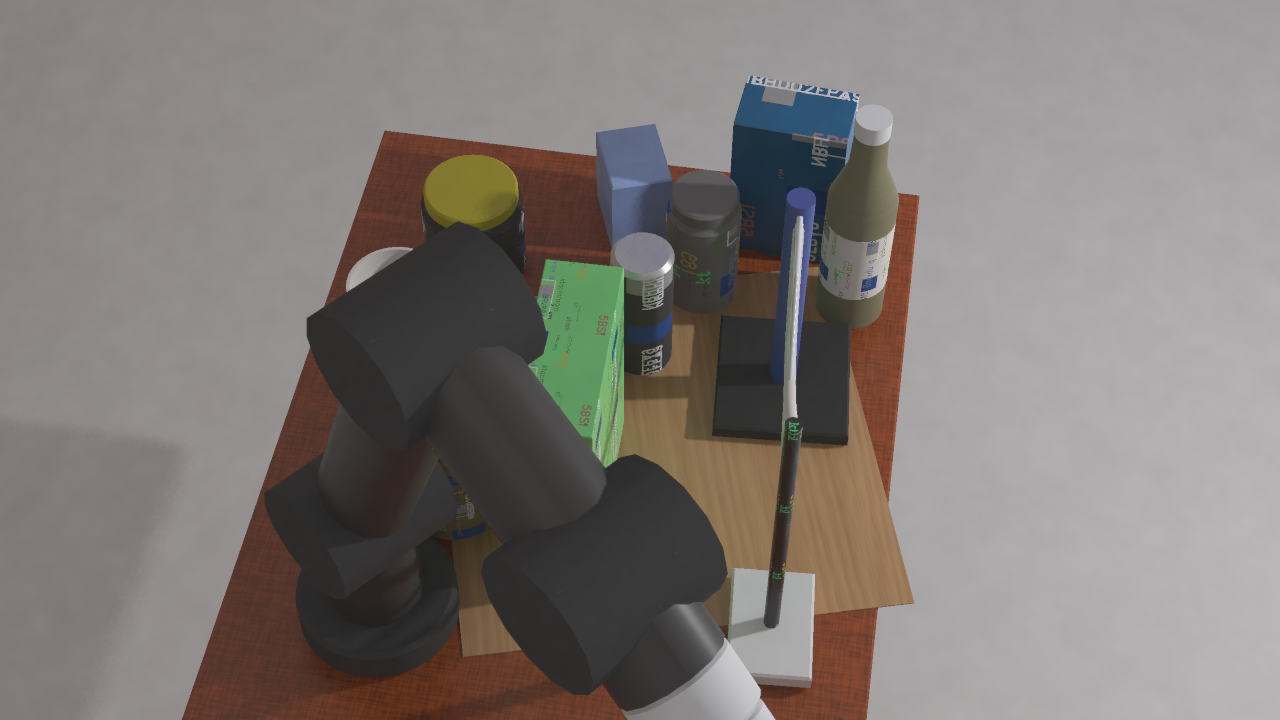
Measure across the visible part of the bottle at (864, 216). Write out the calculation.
Physical size ≈ 5.8 cm
Edges: (826, 210), (895, 221)
Apparent size = √((895 − 826)² + (221 − 210)²) = 70 px
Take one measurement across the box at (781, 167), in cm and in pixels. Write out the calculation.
Physical size ≈ 9.2 cm
Edges: (731, 158), (835, 177)
Apparent size = √((835 − 731)² + (177 − 158)²) = 106 px
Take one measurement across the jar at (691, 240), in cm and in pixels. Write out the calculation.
Physical size ≈ 6.3 cm
Edges: (666, 239), (739, 243)
Apparent size = √((739 − 666)² + (243 − 239)²) = 73 px
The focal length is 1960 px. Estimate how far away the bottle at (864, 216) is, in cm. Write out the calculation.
Distance from the camera = focal length × physical size / apparent size = 1960 × 5.8 / 70 = 162.4 cm
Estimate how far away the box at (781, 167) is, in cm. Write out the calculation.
Distance from the camera = focal length × physical size / apparent size = 1960 × 9.2 / 106 = 170.1 cm
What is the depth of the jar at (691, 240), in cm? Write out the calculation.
Distance from the camera = focal length × physical size / apparent size = 1960 × 6.3 / 73 = 169.2 cm
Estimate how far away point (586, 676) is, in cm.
108.6
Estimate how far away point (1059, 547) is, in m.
2.406
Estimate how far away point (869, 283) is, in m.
1.692
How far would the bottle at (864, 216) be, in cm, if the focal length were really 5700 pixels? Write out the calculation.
Distance from the camera = focal length × physical size / apparent size = 5700 × 5.8 / 70 = 472.3 cm
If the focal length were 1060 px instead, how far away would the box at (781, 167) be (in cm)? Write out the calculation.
Distance from the camera = focal length × physical size / apparent size = 1060 × 9.2 / 106 = 92.0 cm
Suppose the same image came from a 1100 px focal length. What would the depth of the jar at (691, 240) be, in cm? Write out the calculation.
Distance from the camera = focal length × physical size / apparent size = 1100 × 6.3 / 73 = 94.9 cm
